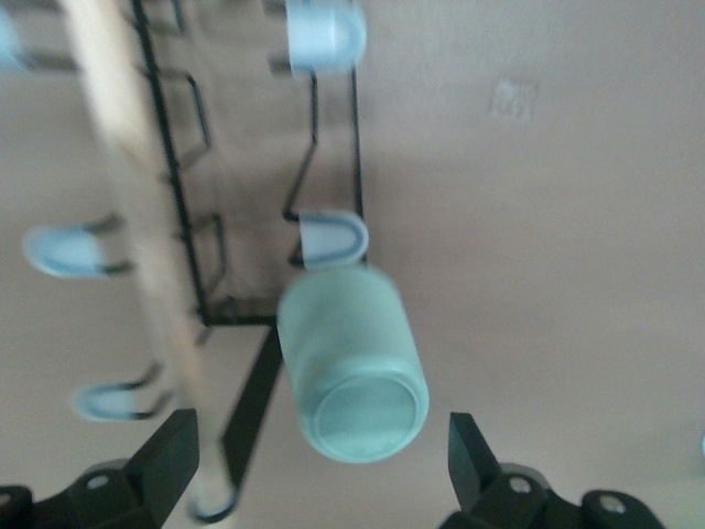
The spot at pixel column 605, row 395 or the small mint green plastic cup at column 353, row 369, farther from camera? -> The spot at pixel column 605, row 395.
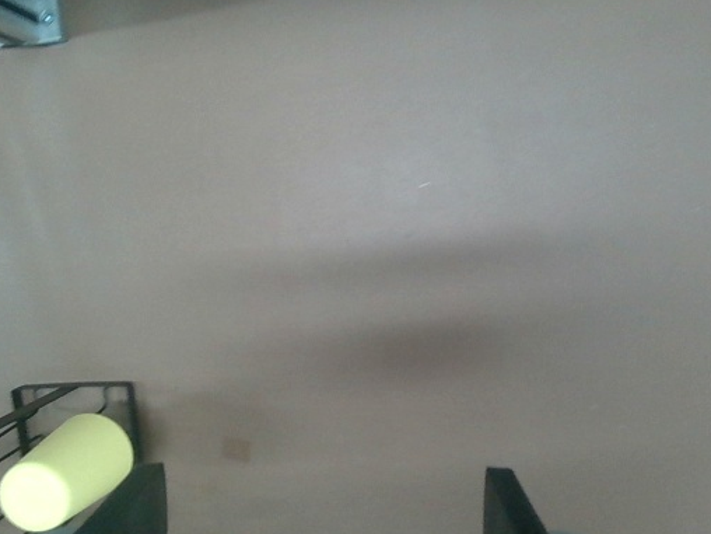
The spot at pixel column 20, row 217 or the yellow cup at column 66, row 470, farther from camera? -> The spot at pixel column 20, row 217.
